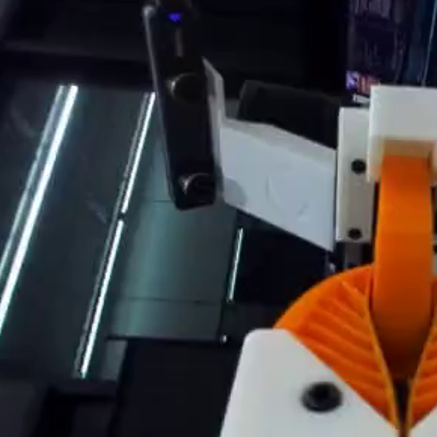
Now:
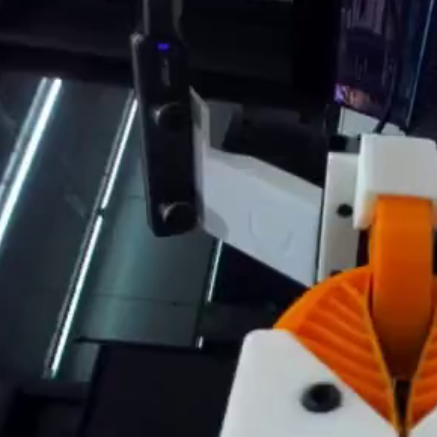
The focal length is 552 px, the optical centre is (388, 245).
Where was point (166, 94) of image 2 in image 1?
[180, 64]
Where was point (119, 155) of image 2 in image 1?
[137, 159]
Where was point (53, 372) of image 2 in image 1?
[83, 371]
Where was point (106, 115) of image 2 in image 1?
[122, 122]
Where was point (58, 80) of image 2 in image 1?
[74, 87]
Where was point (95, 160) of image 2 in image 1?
[114, 164]
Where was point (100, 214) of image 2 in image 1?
[121, 219]
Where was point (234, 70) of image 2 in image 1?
[245, 68]
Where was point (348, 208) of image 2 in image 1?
[361, 163]
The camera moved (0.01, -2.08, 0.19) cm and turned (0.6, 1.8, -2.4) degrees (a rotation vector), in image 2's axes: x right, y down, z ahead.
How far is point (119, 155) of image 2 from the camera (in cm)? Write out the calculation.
In image 1: (137, 159)
Lens distortion: small
Without the rotation = (137, 159) rotated by (-0.6, -1.8, 2.4) degrees = (120, 153)
Parallax in y = 153 - 155 = -2 px, too small to triangulate
Depth by eye ~ 279.5 cm
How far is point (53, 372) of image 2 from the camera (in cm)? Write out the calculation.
In image 1: (83, 371)
Lens distortion: small
Without the rotation = (83, 371) rotated by (-0.6, -1.8, 2.4) degrees = (54, 366)
Parallax in y = 366 - 372 = -6 px, too small to triangulate
Depth by eye ~ 238.7 cm
